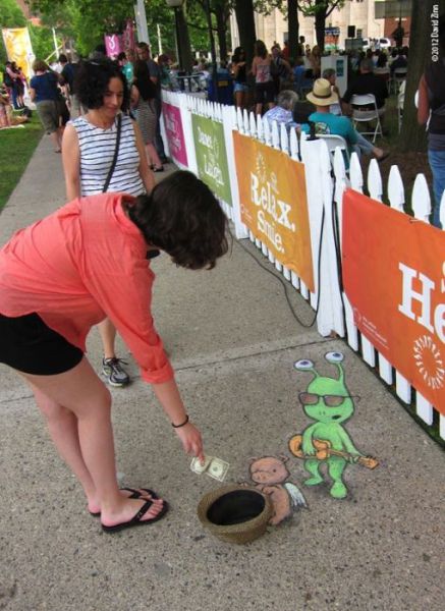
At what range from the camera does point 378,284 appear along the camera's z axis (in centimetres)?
266

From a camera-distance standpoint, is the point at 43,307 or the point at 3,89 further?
the point at 3,89

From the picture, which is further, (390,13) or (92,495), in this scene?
(390,13)

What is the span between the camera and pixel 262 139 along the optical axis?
4.15 m

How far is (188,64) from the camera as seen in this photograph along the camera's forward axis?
19219 mm

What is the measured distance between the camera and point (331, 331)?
139 inches

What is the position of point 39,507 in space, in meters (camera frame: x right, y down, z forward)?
(-0.81, 0.89, 2.45)

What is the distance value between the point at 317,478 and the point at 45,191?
7.17 metres

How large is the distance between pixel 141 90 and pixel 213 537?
23.1ft

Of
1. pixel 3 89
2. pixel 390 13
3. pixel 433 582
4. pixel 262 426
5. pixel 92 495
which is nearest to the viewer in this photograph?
pixel 433 582

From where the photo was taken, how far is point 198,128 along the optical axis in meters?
6.34

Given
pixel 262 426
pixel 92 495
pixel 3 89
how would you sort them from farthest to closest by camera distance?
pixel 3 89, pixel 262 426, pixel 92 495

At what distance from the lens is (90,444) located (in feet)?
6.58

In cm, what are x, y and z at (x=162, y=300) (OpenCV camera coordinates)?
(-48, -4, 445)

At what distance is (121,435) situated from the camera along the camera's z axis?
9.39 ft

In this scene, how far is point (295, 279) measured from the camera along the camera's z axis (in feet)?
13.8

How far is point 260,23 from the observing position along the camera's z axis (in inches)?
2896

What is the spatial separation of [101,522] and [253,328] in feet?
5.95

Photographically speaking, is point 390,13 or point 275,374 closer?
point 275,374

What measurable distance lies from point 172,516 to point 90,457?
52 centimetres

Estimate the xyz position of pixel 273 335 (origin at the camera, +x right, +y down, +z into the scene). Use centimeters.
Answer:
(34, 20, 366)

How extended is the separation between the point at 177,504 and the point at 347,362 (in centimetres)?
135

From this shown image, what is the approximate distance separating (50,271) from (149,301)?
0.32m
